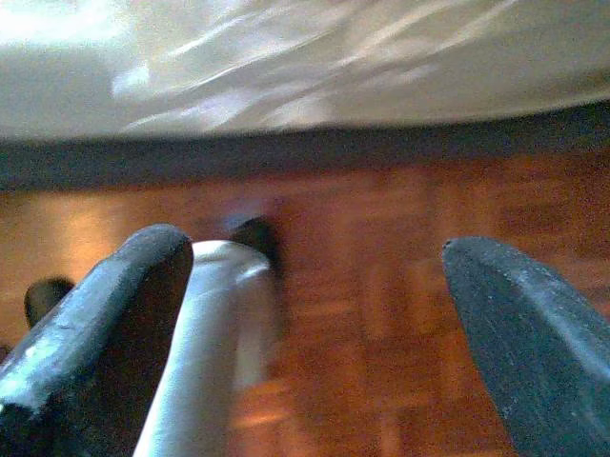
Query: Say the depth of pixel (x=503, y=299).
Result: Roughly 7 centimetres from the viewpoint.
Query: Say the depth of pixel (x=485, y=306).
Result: Roughly 8 centimetres from the viewpoint.
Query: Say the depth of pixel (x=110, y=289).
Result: Roughly 7 centimetres from the viewpoint.
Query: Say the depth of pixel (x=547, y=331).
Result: Roughly 6 centimetres from the viewpoint.
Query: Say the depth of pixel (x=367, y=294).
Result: Roughly 67 centimetres from the viewpoint.
